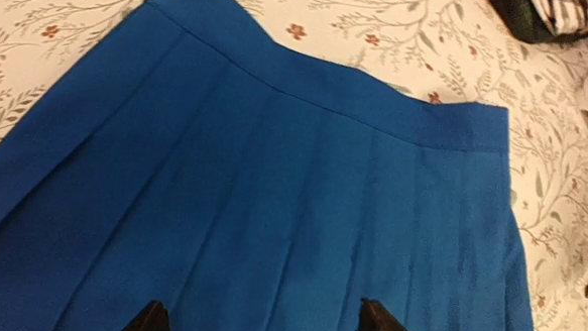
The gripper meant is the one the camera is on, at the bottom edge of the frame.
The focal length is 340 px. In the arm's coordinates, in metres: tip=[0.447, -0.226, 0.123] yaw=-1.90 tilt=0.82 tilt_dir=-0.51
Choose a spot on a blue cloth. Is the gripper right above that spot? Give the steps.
Blue cloth: pixel (210, 171)
Going straight down, the gripper lands at: (228, 291)
Error right in the picture ≈ -0.014 m
Error up in the picture ≈ 0.077 m
Picture right, in the arm's axes = (cos(yaw), sin(yaw)) = (cos(-1.90), sin(-1.90)) = (-0.323, -0.946)
Picture up, in the arm's axes = (-sin(yaw), cos(yaw)) = (0.946, -0.323)
Move = error right · picture right + error up · picture up = -0.014 · (-0.323, -0.946) + 0.077 · (0.946, -0.323) = (0.077, -0.012) m
New position = tip + move = (0.447, -0.226) + (0.077, -0.012) = (0.524, -0.238) m
Length of the move = √(0.077² + (-0.012)²) = 0.078 m
Lined up (within 0.02 m)? 0.078 ≥ 0.02, so no
